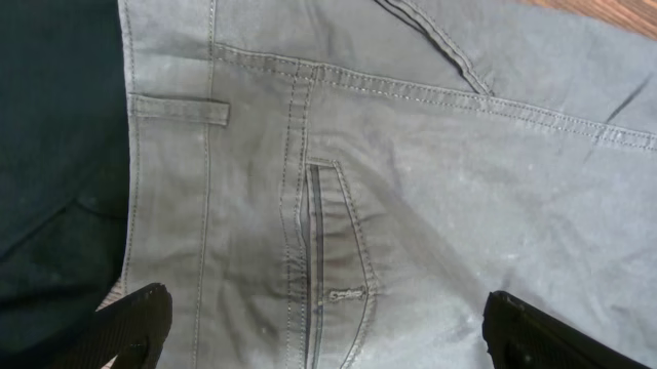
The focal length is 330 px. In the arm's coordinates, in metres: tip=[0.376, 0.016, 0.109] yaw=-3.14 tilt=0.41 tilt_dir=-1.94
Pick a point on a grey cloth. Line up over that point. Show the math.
Grey cloth: pixel (393, 148)
Where the gripper would land: (300, 229)
Gap right in the image ≈ 0.058 m
Gap up in the image ≈ 0.050 m
Image right, in the arm's axes = (cos(yaw), sin(yaw)) = (cos(-3.14), sin(-3.14)) = (-1.000, -0.002)
Image up, in the arm's axes = (-sin(yaw), cos(yaw)) = (0.002, -1.000)
Move = gap right × image right + gap up × image up = 0.058 × (-1.000, -0.002) + 0.050 × (0.002, -1.000) = (-0.058, -0.050) m
New position = tip + move = (0.376, 0.016) + (-0.058, -0.050) = (0.318, -0.034) m
Length of the move = √((-0.058)² + (-0.050)²) = 0.077 m
Lined up already (within 0.02 m)? 0.077 ≥ 0.02, so no
